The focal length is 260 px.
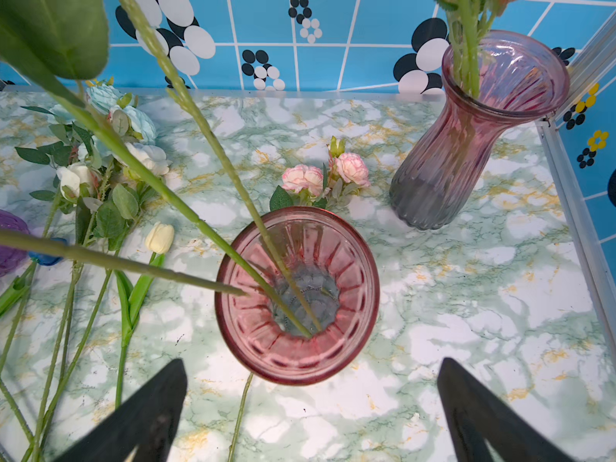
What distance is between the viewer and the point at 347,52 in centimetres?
47.9

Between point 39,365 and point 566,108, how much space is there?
93.6cm

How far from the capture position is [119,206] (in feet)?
1.280

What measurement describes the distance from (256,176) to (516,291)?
1.368 feet

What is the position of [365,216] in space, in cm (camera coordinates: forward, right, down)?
(41.0, 9.1, -2.2)

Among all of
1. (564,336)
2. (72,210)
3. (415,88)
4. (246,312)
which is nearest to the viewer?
(246,312)

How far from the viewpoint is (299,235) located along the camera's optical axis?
0.178 metres

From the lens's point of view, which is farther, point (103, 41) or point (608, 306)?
point (608, 306)

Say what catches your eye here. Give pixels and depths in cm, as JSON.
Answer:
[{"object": "green-and-white marbled table", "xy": [481, 300], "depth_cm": 35.6}]

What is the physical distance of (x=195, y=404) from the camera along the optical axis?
31.7 centimetres

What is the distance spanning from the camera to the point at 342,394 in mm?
319

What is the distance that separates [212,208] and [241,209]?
0.162 feet

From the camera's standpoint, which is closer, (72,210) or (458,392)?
(458,392)

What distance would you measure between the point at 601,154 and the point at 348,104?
42.5 cm

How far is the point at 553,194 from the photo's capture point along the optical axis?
1.358 ft

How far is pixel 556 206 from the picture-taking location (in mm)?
406

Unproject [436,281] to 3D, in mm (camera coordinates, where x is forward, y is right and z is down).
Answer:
(367, 181, 66)

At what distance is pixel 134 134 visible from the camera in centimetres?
43.8
